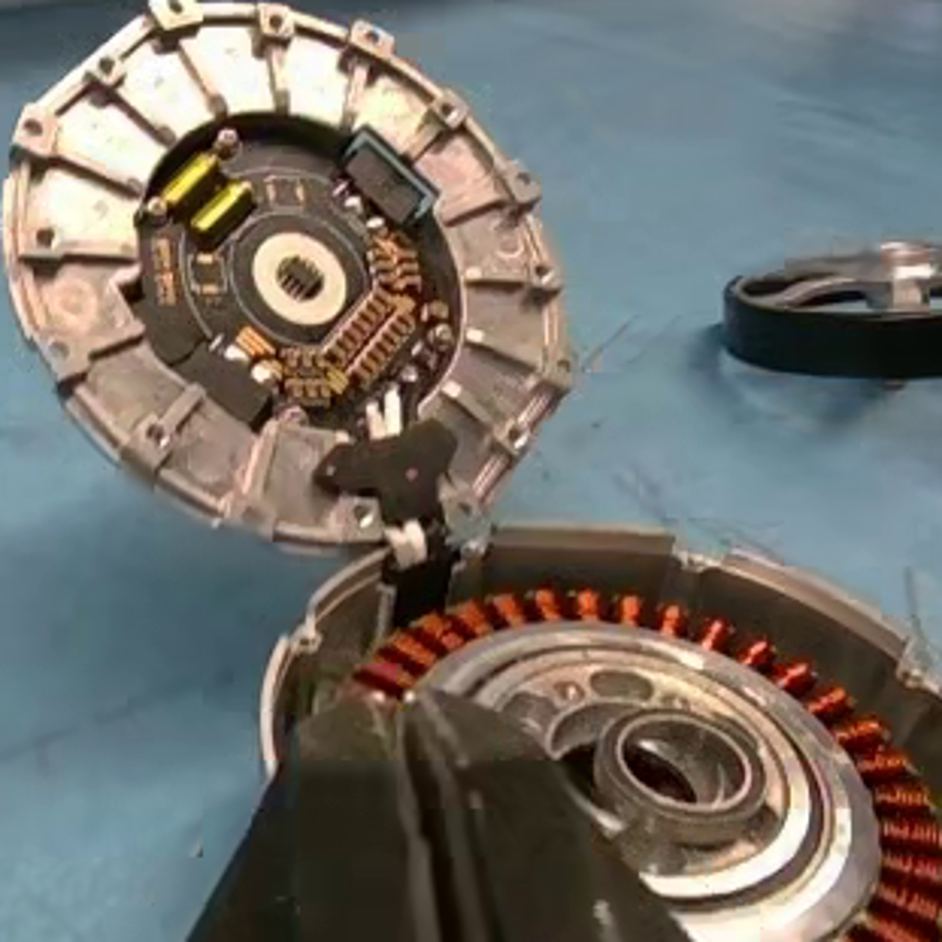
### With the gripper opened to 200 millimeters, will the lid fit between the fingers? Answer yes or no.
yes

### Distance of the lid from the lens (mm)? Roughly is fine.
around 191 millimeters

